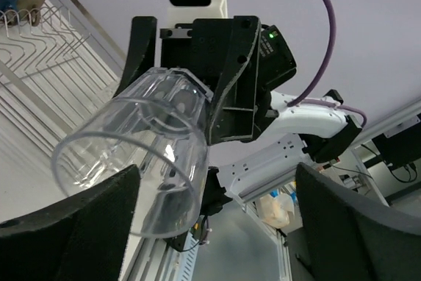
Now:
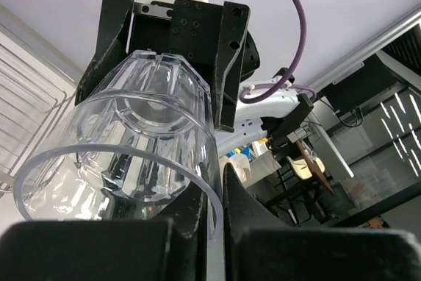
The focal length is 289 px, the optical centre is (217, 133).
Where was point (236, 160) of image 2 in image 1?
[280, 201]
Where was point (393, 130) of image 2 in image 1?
out of view
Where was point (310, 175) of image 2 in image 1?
hidden
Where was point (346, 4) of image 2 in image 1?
[399, 59]
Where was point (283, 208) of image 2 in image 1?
hidden
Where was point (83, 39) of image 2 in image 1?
hidden
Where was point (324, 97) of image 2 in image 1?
[376, 149]
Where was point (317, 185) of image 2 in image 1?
hidden
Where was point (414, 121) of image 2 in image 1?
out of view
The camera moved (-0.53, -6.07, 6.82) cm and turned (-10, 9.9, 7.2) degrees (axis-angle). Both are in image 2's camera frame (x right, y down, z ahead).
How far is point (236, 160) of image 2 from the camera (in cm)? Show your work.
Match in image 1: (280, 201)
Lens distortion: small
Without the rotation = (280, 201) rotated by (10, -9.9, -7.2) degrees = (233, 143)
Shift in y = 143 - 160 = -17 px
Pixels from centre = 143 - 133 = 10 px
Depth = (focal length × move down - pixels from centre × move ahead) / shift = (289 × (-6.07) - 10 × 6.82) / (-17) = (-1754.23 - 68.2) / (-17) = -1822.43 / (-17) = 107.2 cm
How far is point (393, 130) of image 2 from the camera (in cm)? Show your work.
Match in image 1: out of view, so can't triangulate
Depth ≈ 517.7 cm
